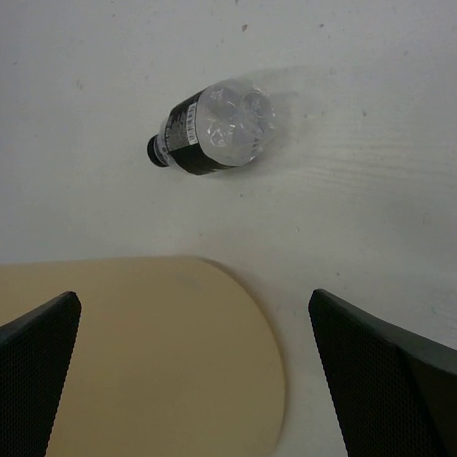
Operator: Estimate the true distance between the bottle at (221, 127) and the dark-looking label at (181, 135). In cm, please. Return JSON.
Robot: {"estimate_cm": 3.9}
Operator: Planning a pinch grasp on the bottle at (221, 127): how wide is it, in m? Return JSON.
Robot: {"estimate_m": 0.060}
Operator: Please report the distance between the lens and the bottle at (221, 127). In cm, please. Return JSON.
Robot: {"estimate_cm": 27.0}
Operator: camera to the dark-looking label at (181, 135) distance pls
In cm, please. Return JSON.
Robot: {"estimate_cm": 29.7}
